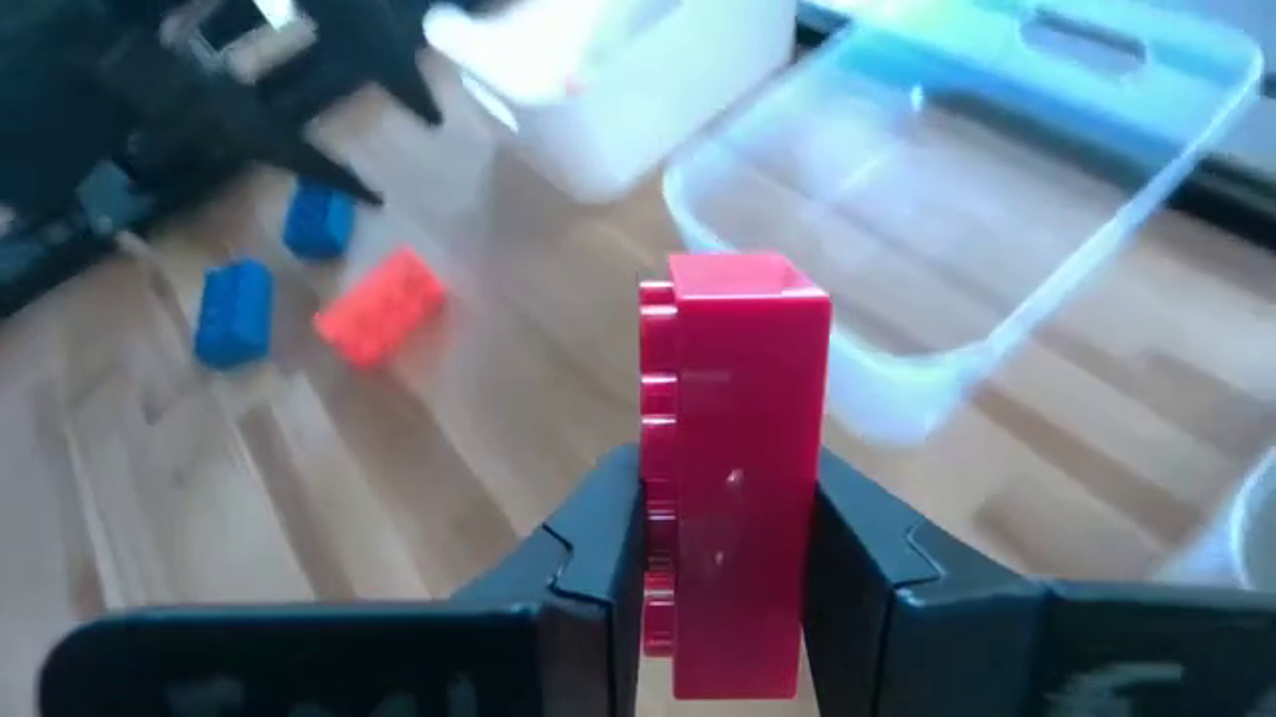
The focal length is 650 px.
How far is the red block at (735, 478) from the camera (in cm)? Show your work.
True span ≈ 2.4 cm
Edges: (640, 478), (816, 478)
Apparent span = 816 - 640 = 176 px
Depth = focal length * true span / apparent span = 650 * 2.4 / 176 = 8.9 cm
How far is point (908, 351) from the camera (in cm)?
29.2
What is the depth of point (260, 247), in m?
0.43
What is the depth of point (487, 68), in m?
0.34
